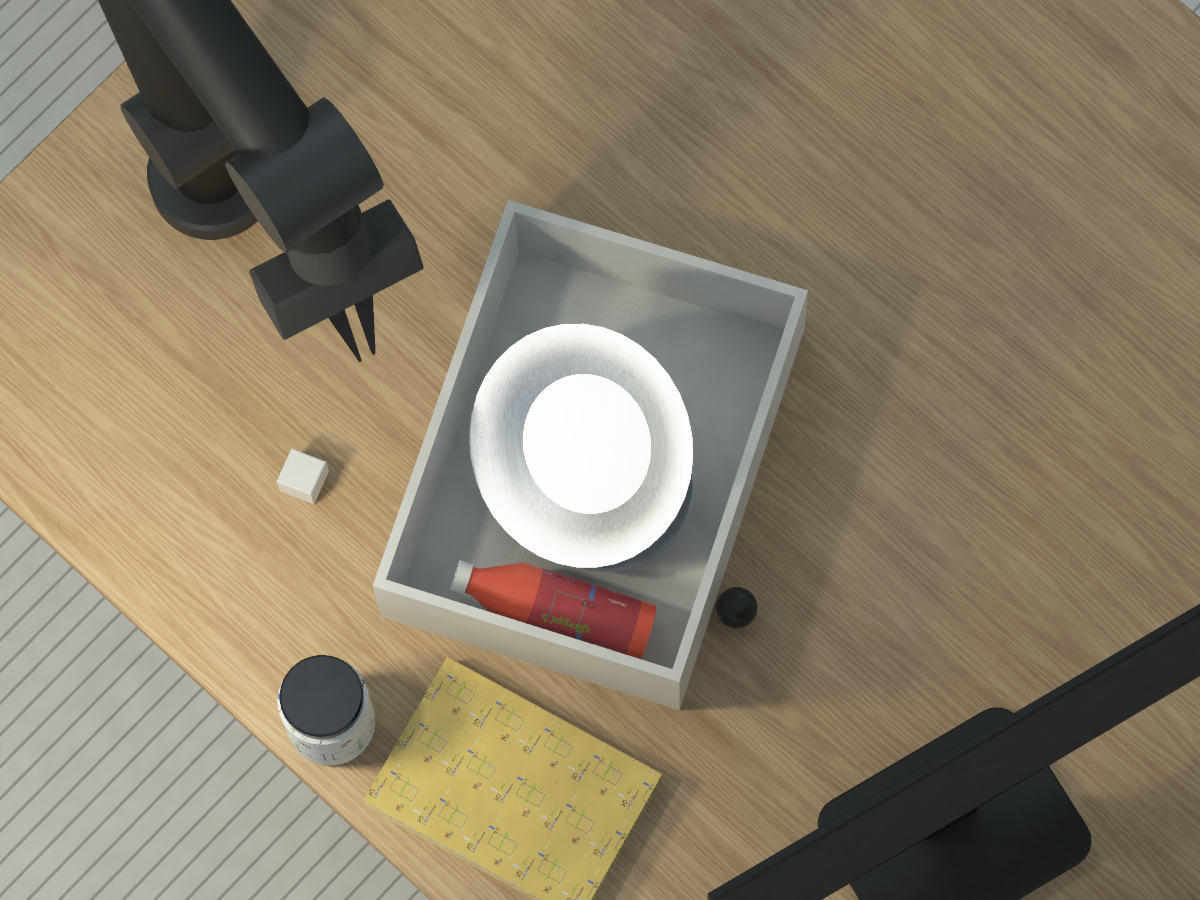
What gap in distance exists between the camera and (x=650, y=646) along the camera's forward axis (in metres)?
4.044

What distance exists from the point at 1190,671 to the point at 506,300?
2.534 feet

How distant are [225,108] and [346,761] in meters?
0.695

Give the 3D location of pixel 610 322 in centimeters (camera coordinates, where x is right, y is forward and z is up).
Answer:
(1.0, 413.5, 12.4)

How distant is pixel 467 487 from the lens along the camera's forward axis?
4.092 meters

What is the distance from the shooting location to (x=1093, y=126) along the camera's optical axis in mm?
4186

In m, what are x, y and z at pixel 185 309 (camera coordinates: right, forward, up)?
(-0.406, 4.151, 0.138)

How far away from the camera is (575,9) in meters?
4.231

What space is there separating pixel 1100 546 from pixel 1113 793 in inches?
9.50

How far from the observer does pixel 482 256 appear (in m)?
4.160

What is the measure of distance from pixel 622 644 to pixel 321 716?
0.295m

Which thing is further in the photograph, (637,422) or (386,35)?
(386,35)

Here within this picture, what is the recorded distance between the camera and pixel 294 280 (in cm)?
379.4

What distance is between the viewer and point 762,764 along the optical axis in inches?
158.00

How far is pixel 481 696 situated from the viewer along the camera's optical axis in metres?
4.011
